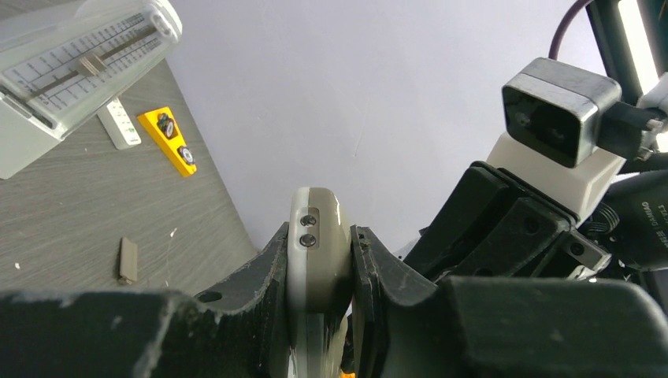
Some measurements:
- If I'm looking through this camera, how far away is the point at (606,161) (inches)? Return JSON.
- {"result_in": 6}
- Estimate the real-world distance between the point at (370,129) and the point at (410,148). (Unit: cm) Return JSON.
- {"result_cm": 10}
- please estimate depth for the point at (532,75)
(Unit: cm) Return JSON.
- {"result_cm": 16}
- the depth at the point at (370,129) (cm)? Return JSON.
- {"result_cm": 81}
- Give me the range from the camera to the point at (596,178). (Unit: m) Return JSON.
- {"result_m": 0.16}
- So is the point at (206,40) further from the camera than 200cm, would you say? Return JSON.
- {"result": false}
